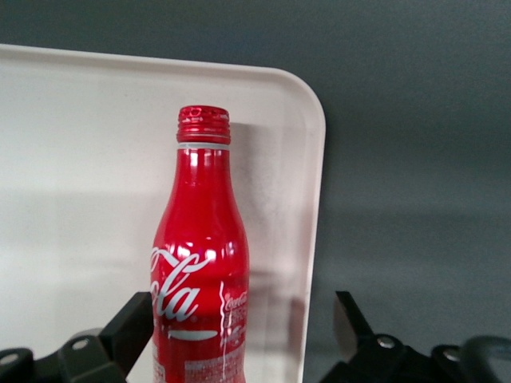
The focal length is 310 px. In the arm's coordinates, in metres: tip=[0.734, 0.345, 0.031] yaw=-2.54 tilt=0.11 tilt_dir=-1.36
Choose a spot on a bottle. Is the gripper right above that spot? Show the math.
Bottle: at (199, 263)
Spot straight below the gripper: (239, 297)
Error right in the picture ≈ -0.017 m
Error up in the picture ≈ 0.021 m
Picture right, in the arm's axes = (cos(yaw), sin(yaw)) = (cos(-2.54), sin(-2.54)) = (-0.824, -0.566)
Picture up, in the arm's axes = (-sin(yaw), cos(yaw)) = (0.566, -0.824)
Move = error right × picture right + error up × picture up = -0.017 × (-0.824, -0.566) + 0.021 × (0.566, -0.824) = (0.026, -0.008) m
New position = tip + move = (0.734, 0.345) + (0.026, -0.008) = (0.760, 0.337) m
Distance to move = √(0.026² + (-0.008)²) = 0.027 m
Lined up (within 0.02 m)? 0.027 ≥ 0.02, so no
